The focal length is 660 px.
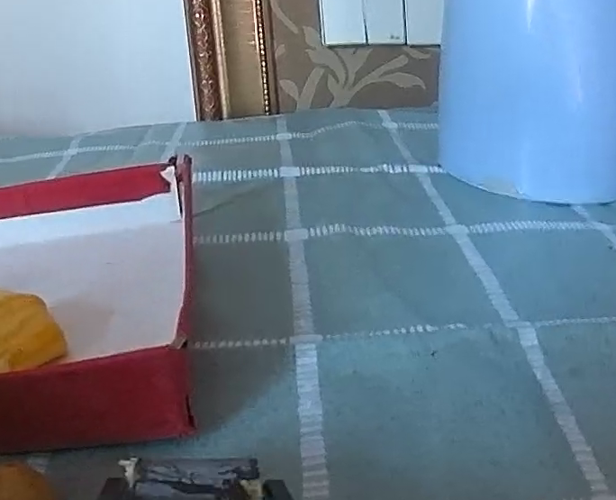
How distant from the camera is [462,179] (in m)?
0.44

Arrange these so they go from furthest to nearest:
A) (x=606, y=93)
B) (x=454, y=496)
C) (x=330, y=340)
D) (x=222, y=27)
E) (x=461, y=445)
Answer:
(x=222, y=27), (x=606, y=93), (x=330, y=340), (x=461, y=445), (x=454, y=496)

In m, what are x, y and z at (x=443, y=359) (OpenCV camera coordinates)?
(0.052, 0.041, 0.252)

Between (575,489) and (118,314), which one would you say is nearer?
(575,489)

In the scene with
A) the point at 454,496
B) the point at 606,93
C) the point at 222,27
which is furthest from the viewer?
the point at 222,27

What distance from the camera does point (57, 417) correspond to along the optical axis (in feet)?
0.64

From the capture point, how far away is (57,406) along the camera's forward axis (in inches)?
7.58

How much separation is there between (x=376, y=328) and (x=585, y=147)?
0.706 ft

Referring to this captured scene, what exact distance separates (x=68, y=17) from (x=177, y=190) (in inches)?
18.68

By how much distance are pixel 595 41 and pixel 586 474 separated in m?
0.29

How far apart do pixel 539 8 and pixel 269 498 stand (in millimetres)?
360

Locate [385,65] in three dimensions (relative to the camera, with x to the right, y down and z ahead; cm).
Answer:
(8.5, -19.3, 68.6)

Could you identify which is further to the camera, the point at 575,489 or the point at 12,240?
the point at 12,240

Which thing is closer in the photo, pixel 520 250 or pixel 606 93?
pixel 520 250

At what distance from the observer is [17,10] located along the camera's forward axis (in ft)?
2.32

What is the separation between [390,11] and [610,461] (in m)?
0.56

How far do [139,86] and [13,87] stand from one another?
6.14 inches

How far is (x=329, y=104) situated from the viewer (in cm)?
70.0

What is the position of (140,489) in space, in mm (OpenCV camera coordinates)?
(-33, 48, 126)

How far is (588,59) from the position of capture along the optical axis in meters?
0.38

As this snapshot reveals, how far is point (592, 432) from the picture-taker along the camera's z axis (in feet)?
0.69

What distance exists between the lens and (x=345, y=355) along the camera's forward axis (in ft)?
0.84

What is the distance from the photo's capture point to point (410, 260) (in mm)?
332
